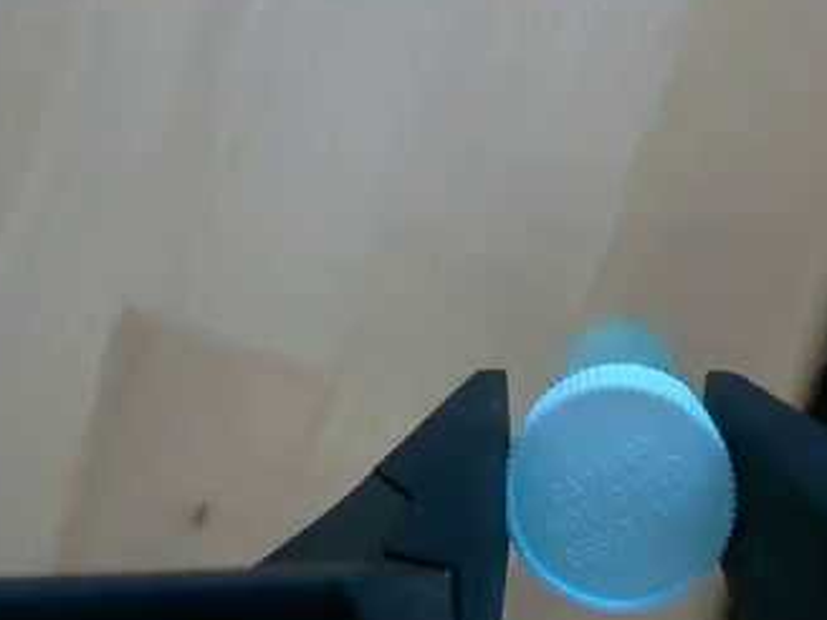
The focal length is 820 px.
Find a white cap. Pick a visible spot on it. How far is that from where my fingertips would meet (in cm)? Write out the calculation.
Where the fingertips would meet: at (610, 414), depth: about 11.0 cm
White cap: at (618, 456), depth: about 8.7 cm
Ahead = object depth - fingertip depth = 8.7 - 11.0 = -2.3 cm
Right of the fingertips: about -0.1 cm
Down from the fingertips: about 0.1 cm
Distance = sqrt(ahead^2 + right^2 + down^2) = sqrt((-2.3)^2 + (-0.1)^2 + 0.1^2) = 2.3 cm
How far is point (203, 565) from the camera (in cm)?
17.7
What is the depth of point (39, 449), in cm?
17.6
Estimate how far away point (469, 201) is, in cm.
16.9
